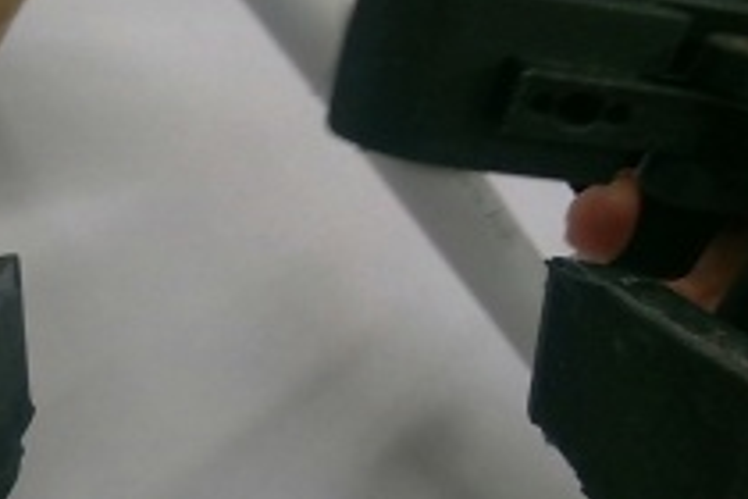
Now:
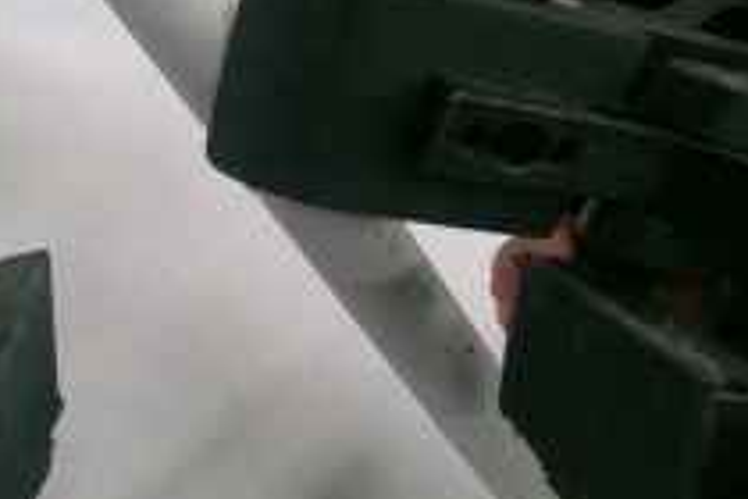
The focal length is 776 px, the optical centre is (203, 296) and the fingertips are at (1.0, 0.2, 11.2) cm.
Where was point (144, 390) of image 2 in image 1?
[242, 340]
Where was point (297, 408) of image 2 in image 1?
[383, 359]
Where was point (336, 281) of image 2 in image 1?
[428, 226]
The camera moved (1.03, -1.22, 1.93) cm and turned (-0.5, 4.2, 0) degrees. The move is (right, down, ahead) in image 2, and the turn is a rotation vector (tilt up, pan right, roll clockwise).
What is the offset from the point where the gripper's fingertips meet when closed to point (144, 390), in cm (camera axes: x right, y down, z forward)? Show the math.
In image 1: (242, 340)
Lens distortion: small
Corrected for the turn = (242, 340) rotated by (0.5, -4.2, 0) degrees = (185, 333)
Disparity in y = 333 - 390 = -57 px
Pixels from centre = 333 - 296 = 37 px
Depth = (focal length · move down - pixels from centre · move ahead) / disparity = (776 · (-1.22) - 37 · 1.93) / (-57) = (-946.72 - 71.41) / (-57) = -1018.13 / (-57) = 17.9 cm
Right of the camera = (x - centre x) · depth / focal length = (144 - 203) · 17.9 / 776 = -1.4 cm
Down from the camera = (y - centre y) · depth / focal length = (390 - 296) · 17.9 / 776 = 2.2 cm
From the fingertips = (right, down, depth) - fingertips = (-1.4, 2.2, 17.9) - (1.0, 0.2, 11.2) = (-2.4, 2.0, 6.7) cm
If I closed now, would that point be between the fingertips? no
